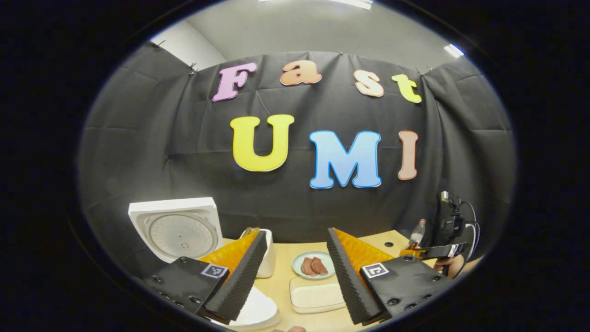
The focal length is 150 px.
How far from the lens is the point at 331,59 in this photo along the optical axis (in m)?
0.689

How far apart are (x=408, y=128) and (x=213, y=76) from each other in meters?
1.397

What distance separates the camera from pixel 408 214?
2.516ft

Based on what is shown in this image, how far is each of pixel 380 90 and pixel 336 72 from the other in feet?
0.973

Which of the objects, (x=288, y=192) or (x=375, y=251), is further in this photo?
(x=288, y=192)

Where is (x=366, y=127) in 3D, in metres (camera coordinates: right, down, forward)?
(0.380, -0.251, 0.707)

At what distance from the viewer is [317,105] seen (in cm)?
72.1

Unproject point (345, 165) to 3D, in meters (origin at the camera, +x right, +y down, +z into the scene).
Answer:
(0.245, -0.017, 0.708)

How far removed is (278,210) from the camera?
76.4cm

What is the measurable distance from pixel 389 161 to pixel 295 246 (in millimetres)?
775

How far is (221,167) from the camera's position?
0.753 meters

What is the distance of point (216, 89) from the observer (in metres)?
0.754

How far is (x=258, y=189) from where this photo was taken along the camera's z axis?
2.481 ft

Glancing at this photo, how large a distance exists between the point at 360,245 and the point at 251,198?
730mm

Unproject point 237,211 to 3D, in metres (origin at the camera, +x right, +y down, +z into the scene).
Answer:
(-0.342, 0.279, 0.769)

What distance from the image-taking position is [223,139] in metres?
0.748

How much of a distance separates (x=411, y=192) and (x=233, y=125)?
47.34 inches

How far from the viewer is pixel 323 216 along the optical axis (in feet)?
2.484

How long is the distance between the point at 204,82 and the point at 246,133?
658 millimetres

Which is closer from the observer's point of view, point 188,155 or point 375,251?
point 375,251
